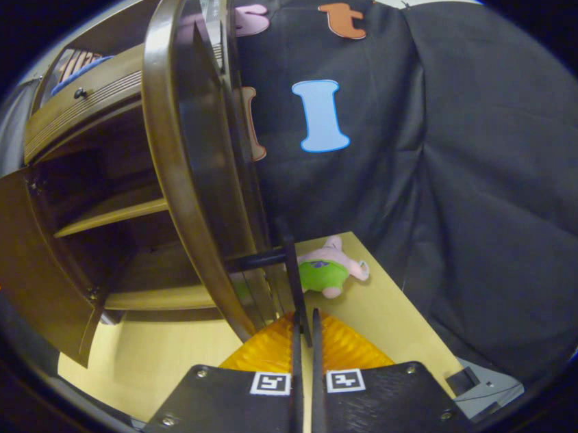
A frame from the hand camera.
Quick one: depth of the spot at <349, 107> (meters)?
0.71 m
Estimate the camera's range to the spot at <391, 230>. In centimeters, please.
98 cm
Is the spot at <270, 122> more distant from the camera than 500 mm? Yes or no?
yes
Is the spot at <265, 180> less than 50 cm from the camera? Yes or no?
no
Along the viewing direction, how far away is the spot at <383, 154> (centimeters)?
82 cm
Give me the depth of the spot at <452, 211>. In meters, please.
0.74 m
